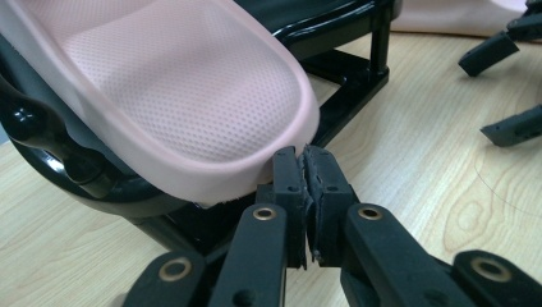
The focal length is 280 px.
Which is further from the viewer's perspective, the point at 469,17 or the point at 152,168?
the point at 469,17

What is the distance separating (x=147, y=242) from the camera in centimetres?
23.2

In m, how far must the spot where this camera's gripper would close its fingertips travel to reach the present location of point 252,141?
0.024

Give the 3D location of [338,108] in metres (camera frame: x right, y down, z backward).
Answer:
(0.064, -0.044, -0.266)

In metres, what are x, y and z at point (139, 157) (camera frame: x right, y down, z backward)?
(-0.049, 0.002, -0.104)

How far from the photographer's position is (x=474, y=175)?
0.208m

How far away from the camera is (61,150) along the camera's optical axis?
11.3 centimetres

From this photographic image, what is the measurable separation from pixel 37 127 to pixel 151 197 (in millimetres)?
52

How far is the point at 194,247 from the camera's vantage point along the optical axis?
0.199 m

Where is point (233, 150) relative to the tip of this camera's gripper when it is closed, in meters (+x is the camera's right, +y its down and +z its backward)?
(-0.026, -0.009, -0.005)

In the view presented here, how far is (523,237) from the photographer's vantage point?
0.579 ft

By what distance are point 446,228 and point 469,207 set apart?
24mm

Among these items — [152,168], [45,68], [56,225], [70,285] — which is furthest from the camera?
[56,225]

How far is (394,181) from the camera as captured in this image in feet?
0.720

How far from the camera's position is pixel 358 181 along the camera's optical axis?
22.7cm

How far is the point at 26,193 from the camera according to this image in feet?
0.996

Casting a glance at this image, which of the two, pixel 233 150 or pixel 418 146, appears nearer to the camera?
pixel 233 150

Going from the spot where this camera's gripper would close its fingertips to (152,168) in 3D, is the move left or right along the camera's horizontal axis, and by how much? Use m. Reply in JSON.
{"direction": "left", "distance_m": 0.054}

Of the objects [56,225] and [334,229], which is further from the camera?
[56,225]

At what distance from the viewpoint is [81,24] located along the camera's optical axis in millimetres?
169

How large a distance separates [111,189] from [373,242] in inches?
4.73

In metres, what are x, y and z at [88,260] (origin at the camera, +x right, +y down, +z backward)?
(-0.154, 0.090, -0.233)

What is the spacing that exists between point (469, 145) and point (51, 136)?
0.274 meters

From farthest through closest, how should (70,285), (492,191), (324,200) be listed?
(70,285) > (492,191) > (324,200)

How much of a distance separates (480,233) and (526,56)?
8.06 inches

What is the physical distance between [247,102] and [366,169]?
13.7 centimetres

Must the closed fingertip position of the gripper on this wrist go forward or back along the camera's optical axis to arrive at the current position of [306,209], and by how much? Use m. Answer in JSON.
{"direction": "back", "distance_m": 0.030}
